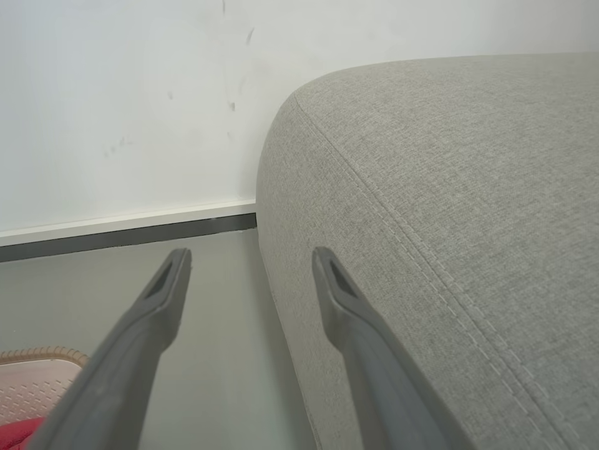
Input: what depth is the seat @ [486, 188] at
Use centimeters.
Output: Close to 16.5 cm.
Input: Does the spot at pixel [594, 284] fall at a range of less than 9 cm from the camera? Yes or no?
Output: no
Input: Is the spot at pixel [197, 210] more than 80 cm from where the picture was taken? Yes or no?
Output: no
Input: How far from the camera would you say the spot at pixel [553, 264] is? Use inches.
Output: The camera is 5.0 in from the spot at pixel [553, 264].
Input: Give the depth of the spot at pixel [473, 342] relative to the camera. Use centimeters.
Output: Its depth is about 12.5 cm.
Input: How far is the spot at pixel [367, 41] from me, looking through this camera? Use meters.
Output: The spot at pixel [367, 41] sits about 0.525 m away.
